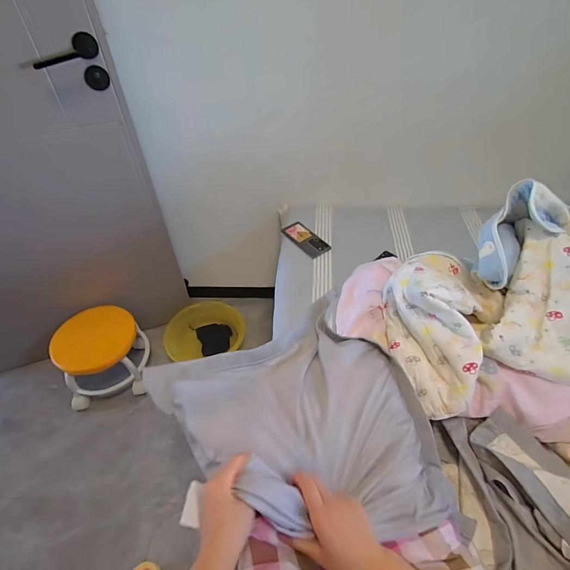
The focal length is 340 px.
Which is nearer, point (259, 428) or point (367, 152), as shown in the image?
point (259, 428)

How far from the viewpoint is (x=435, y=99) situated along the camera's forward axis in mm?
1103

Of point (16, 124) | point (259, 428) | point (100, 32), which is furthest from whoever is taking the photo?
point (16, 124)

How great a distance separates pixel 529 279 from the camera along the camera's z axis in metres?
0.61

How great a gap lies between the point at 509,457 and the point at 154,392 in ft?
2.01

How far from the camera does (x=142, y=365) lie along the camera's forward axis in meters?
1.17

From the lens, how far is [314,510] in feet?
1.38

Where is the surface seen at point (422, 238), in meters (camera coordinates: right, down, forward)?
(0.484, -0.163, 1.205)

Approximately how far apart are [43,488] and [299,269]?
99.5cm

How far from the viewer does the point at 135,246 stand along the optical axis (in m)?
1.26

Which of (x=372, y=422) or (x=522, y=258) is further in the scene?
(x=522, y=258)

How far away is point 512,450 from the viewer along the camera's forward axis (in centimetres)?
57.9

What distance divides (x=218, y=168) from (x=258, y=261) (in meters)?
0.41

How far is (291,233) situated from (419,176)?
503mm

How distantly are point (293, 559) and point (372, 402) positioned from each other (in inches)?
9.26

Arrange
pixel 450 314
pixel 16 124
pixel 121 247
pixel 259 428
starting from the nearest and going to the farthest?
pixel 259 428 < pixel 450 314 < pixel 121 247 < pixel 16 124

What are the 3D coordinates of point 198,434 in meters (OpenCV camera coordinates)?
(-0.131, 0.226, 0.519)

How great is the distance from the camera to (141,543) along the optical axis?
92.6cm

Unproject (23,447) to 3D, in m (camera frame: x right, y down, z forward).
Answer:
(-0.800, 0.497, 1.050)

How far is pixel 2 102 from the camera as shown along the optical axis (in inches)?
54.30

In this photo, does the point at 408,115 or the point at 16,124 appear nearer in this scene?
the point at 408,115

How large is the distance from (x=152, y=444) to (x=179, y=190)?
36.91 inches

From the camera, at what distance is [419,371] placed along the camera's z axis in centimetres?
63.1
